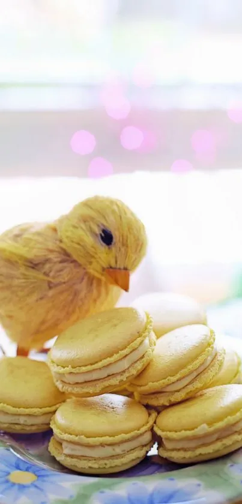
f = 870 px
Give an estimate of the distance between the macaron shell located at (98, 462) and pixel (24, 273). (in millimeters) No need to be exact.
101
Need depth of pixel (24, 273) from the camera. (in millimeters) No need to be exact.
422
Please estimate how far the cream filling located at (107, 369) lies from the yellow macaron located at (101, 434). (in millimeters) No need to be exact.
28
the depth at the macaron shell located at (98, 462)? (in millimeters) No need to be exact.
373
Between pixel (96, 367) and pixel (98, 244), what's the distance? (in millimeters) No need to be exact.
66
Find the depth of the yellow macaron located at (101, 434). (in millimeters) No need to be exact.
370
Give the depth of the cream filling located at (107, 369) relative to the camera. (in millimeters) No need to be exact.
379
